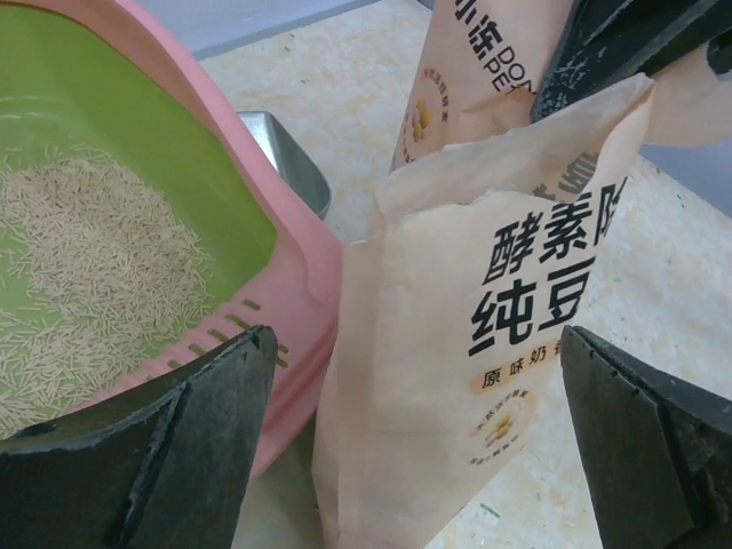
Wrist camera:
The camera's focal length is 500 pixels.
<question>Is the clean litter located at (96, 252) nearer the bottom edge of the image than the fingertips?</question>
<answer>No.</answer>
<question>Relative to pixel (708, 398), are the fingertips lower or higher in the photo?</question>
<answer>Higher.</answer>
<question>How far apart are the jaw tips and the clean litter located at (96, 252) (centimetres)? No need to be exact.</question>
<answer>28</answer>
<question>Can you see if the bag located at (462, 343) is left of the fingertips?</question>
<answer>No.</answer>
